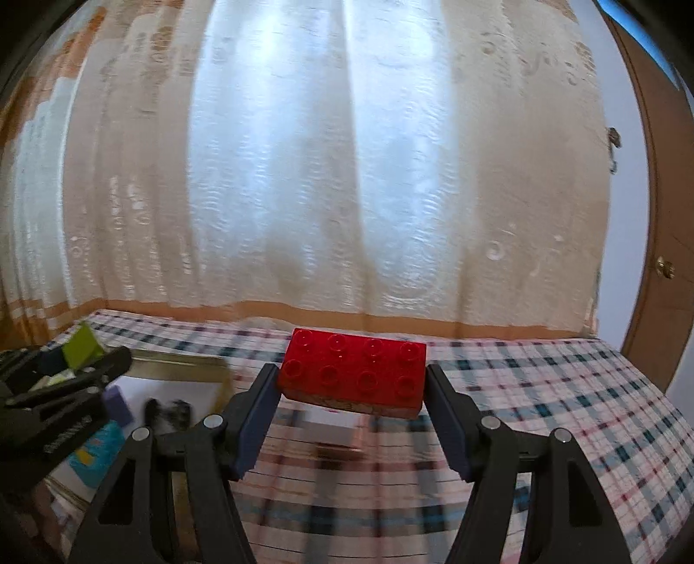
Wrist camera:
| object width the red studded brick (mm) | 33 |
| the small white box depth (mm) | 191 |
| the red studded brick maximum length (mm) | 60 |
| viewer distance to the tray (mm) | 247 |
| farther one between the checked tablecloth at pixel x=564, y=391 and the red studded brick | checked tablecloth |
